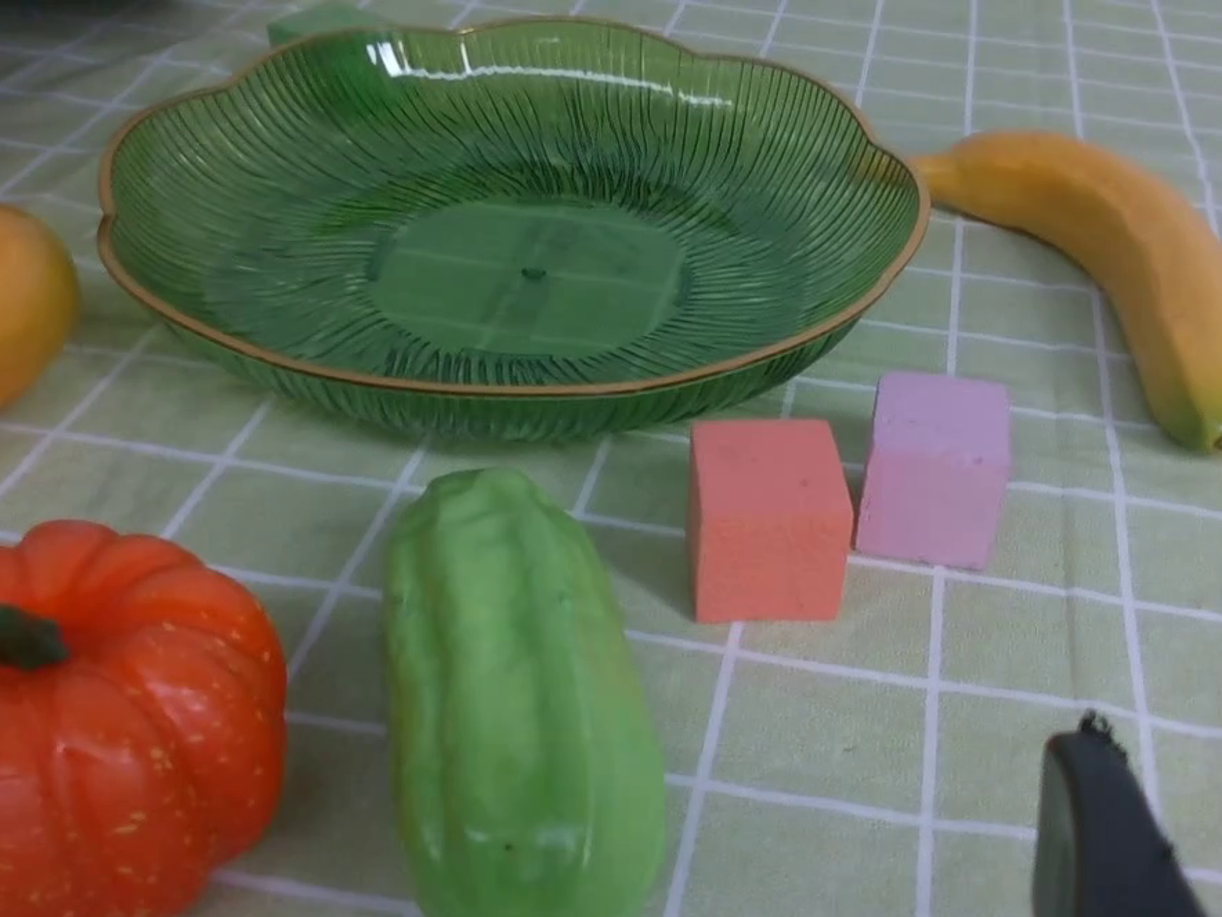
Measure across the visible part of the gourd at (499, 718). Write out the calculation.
Real span ≈ 4.8 cm
Edge pixels: (388, 732), (646, 701)
Apparent span = √((646 − 388)² + (732 − 701)²) = 260 px
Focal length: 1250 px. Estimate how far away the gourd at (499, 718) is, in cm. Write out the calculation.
Distance from the camera = focal length × real span / apparent span = 1250 × 4.8 / 260 = 23.1 cm
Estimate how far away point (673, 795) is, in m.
0.266
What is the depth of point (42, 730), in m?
0.200
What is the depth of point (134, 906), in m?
0.211
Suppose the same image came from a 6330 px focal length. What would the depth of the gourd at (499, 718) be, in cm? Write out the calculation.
Distance from the camera = focal length × real span / apparent span = 6330 × 4.8 / 260 = 116.9 cm
